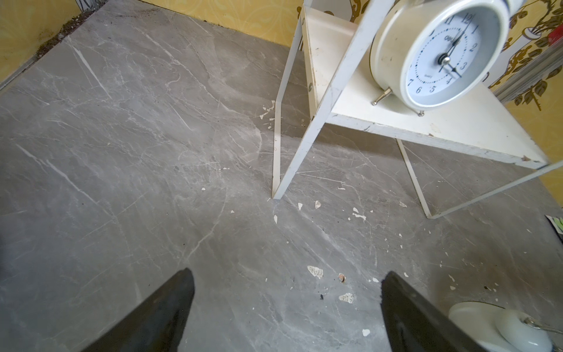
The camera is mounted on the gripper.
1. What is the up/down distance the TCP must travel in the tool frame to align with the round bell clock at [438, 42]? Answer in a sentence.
In the eye-in-hand camera, the up/down gap between the gripper's aim and the round bell clock is 4.0 inches up.
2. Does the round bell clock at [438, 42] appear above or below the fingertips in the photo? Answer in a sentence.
The round bell clock at [438, 42] appears above the fingertips in the photo.
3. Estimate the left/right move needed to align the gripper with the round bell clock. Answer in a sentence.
The side-to-side move that centers the gripper on the round bell clock is 4.6 inches to the right.
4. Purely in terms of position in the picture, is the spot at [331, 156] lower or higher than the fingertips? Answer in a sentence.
The spot at [331, 156] is higher in the picture.
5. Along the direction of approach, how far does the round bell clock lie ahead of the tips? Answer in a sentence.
The remaining forward travel before the fingers are even with the round bell clock is 4.3 inches.
